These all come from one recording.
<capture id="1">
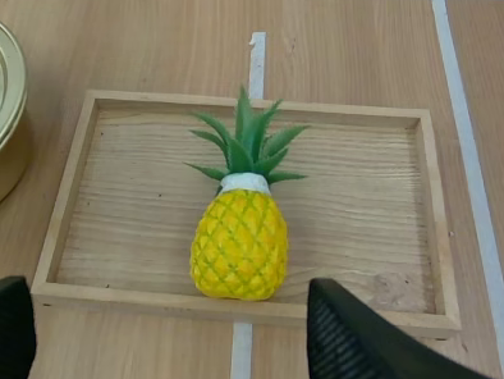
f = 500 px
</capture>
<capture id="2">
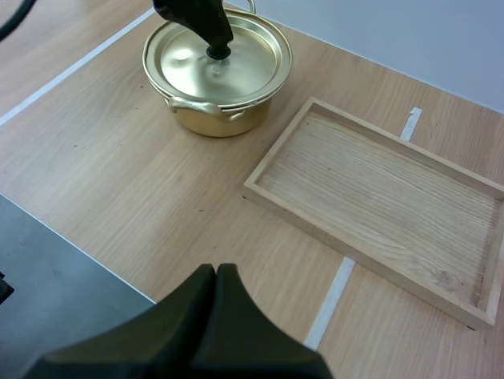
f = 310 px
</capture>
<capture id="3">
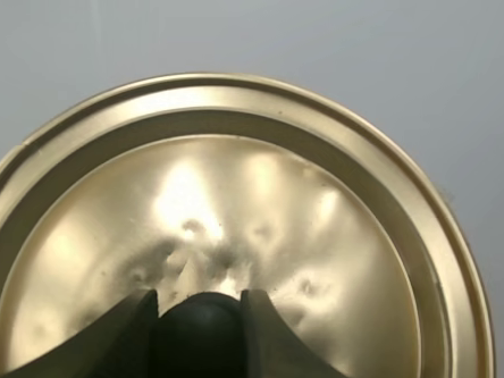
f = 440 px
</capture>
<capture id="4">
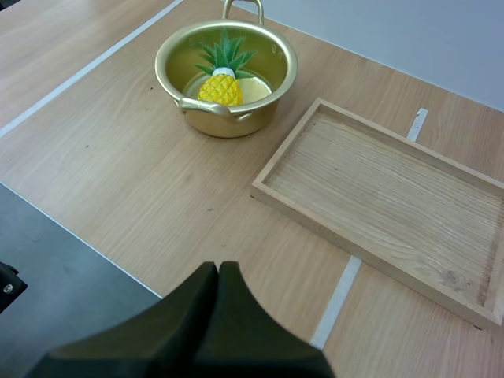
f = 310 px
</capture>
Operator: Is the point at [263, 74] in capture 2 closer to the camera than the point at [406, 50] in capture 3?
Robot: No.
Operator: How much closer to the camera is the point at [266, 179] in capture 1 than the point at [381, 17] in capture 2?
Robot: 4.4 in.
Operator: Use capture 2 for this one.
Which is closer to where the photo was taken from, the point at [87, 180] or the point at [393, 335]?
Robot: The point at [393, 335].
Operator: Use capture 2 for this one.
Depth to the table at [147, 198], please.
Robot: 13.4 in.
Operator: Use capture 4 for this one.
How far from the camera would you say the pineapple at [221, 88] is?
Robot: 14.1 in.
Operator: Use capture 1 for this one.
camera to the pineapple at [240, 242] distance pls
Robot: 10.9 in.
